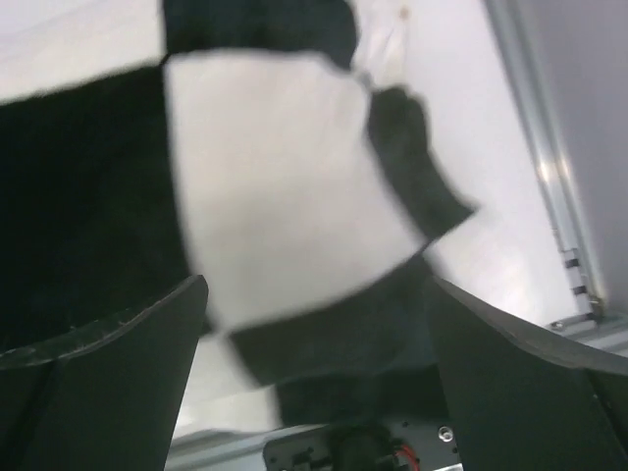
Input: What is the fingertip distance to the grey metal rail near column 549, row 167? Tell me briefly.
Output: About 37.7 cm.
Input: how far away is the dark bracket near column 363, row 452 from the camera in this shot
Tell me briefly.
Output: The camera is 30.6 cm from the dark bracket near column 363, row 452.
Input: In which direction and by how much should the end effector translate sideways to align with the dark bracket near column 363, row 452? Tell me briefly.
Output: Something like 4.4 cm right.
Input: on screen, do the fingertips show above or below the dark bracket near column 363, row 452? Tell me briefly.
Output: The fingertips appear above the dark bracket near column 363, row 452 in the image.
